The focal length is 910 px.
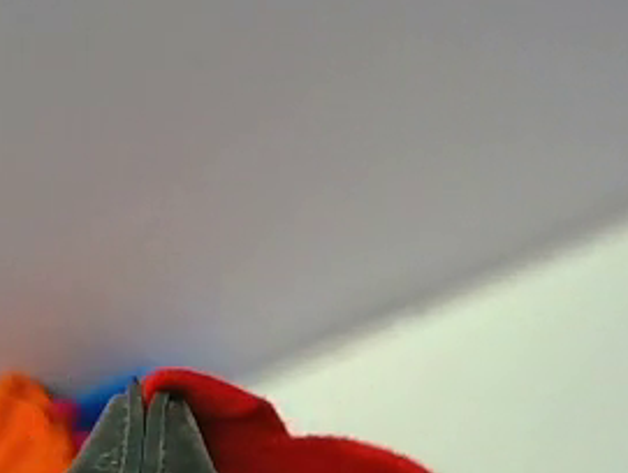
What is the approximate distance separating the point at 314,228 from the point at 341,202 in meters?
0.037

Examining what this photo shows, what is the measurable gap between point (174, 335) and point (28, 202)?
20.7 centimetres

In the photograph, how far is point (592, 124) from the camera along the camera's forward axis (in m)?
0.729

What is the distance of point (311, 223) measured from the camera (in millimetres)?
796

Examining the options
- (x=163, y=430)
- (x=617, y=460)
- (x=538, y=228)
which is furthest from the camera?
(x=538, y=228)

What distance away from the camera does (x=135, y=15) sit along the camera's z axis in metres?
0.657

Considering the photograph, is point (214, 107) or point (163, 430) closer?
point (163, 430)

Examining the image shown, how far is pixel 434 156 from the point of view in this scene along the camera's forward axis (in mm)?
748

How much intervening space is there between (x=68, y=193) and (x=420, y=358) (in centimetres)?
34.9

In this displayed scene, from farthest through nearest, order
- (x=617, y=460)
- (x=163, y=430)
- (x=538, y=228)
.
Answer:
(x=538, y=228)
(x=617, y=460)
(x=163, y=430)

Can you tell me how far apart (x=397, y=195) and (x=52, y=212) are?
0.979 ft

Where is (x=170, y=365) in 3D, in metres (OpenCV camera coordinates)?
(-0.150, 0.134, 0.932)

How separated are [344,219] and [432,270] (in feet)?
0.333

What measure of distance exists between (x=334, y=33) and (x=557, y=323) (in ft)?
1.003

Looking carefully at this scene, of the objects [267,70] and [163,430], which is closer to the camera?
[163,430]

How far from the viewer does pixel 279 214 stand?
0.789 m

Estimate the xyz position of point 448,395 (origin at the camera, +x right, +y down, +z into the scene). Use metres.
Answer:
(0.113, 0.137, 0.797)

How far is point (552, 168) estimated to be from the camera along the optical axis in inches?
29.89

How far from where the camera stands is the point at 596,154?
0.749 m

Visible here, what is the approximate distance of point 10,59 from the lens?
678 millimetres

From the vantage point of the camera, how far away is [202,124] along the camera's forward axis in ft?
2.376

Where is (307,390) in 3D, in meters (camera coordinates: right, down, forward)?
(-0.008, 0.153, 0.902)

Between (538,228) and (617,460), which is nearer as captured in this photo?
(617,460)
